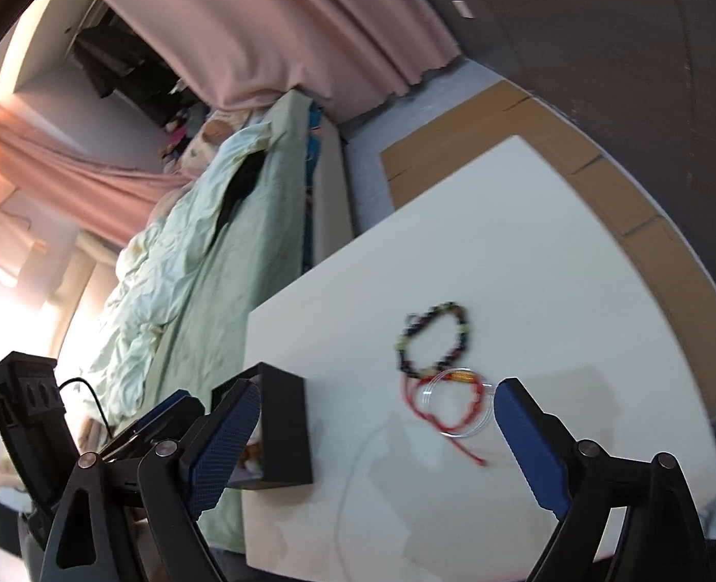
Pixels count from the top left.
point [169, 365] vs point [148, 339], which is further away point [148, 339]
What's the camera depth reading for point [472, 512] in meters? 0.159 m
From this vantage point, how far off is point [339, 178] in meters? 1.150 m
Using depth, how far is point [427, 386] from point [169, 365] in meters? 0.667 m
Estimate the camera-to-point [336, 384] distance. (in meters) 0.291 m
